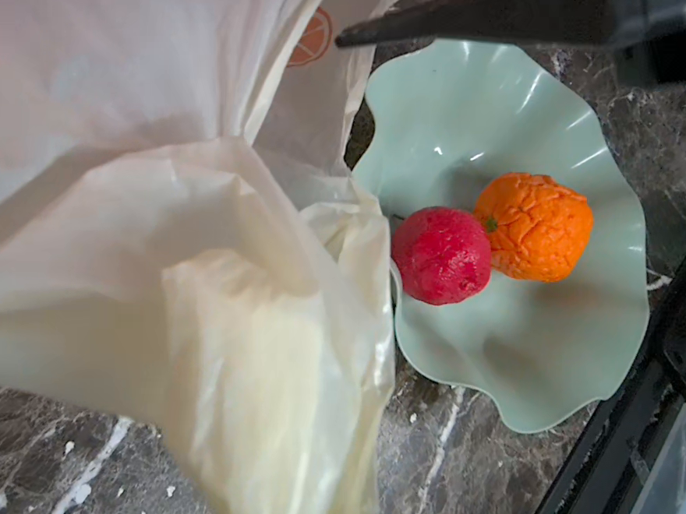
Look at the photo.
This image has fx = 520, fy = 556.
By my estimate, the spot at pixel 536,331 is 0.37 metres from the camera.
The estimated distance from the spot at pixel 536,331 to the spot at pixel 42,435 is 0.30 metres.
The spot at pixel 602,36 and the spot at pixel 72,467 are 0.26 metres apart.
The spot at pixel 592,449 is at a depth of 0.41 metres.
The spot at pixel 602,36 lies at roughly 0.11 metres from the camera.
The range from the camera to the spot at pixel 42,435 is 0.24 metres.
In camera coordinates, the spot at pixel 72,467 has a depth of 0.24 metres.
